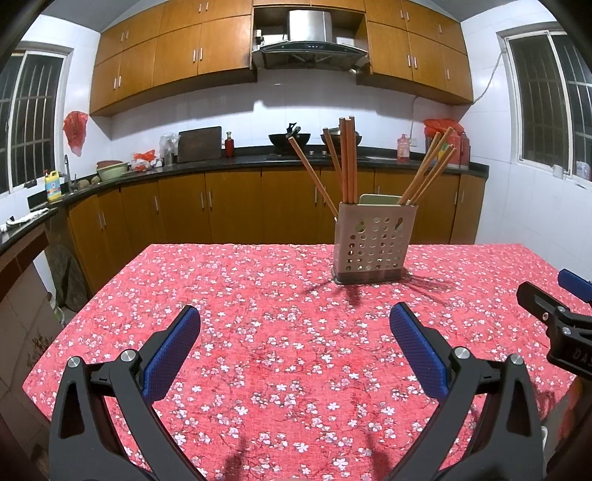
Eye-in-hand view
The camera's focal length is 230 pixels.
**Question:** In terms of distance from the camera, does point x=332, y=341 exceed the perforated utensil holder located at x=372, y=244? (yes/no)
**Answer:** no

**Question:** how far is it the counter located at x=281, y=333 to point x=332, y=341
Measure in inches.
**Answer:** 2.6

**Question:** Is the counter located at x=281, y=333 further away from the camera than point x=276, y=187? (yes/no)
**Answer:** no

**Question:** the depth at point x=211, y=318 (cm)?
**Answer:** 30.0

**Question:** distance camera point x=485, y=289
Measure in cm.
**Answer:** 32.9

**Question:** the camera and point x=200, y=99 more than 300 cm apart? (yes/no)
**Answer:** no

